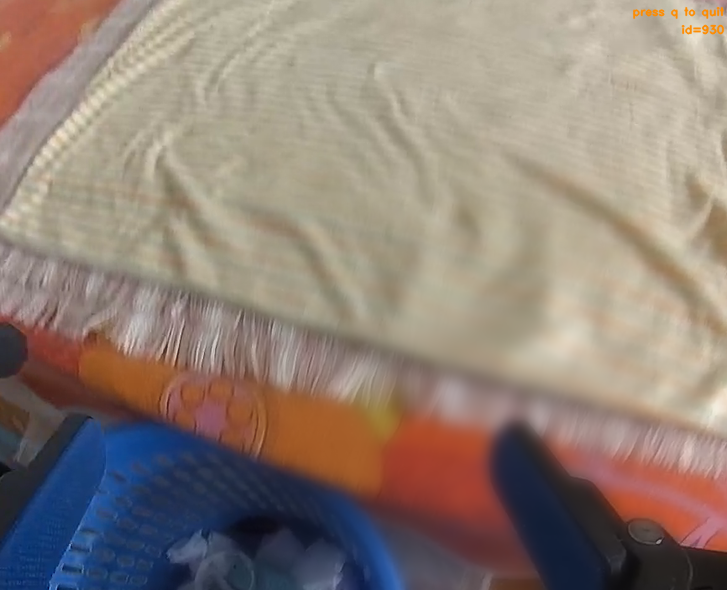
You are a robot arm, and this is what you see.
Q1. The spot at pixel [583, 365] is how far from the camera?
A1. roughly 22.0 centimetres

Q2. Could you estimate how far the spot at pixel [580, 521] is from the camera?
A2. roughly 8.0 centimetres

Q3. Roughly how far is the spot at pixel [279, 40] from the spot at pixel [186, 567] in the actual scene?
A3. roughly 47.7 centimetres

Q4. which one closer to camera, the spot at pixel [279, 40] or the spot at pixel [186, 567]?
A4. the spot at pixel [279, 40]

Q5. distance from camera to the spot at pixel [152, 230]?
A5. roughly 27.2 centimetres

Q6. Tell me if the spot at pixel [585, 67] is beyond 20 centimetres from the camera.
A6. yes

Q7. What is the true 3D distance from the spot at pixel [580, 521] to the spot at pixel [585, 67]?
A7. roughly 33.9 centimetres

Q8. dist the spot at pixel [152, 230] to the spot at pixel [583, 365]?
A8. roughly 23.5 centimetres

